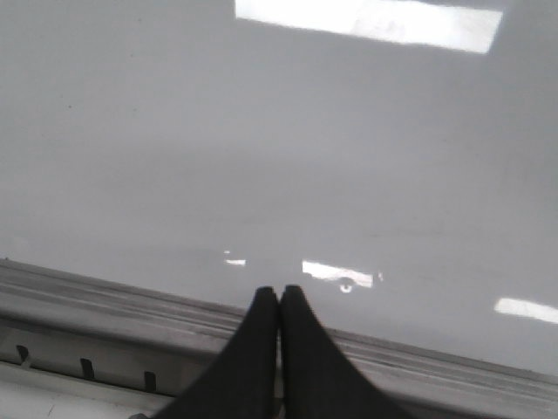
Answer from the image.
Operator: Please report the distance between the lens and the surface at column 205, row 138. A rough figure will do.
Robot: Approximately 17 cm
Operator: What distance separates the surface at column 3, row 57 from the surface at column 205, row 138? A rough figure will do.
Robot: Approximately 9 cm
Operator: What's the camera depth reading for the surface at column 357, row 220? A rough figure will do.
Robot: Approximately 17 cm
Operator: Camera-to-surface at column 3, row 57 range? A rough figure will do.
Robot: Approximately 17 cm
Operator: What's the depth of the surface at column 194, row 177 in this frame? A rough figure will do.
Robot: Approximately 17 cm
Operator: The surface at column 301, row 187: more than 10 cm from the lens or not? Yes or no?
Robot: Yes
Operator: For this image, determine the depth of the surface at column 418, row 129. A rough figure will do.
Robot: Approximately 17 cm
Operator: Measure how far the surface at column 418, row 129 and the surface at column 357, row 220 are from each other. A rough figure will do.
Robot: Approximately 4 cm
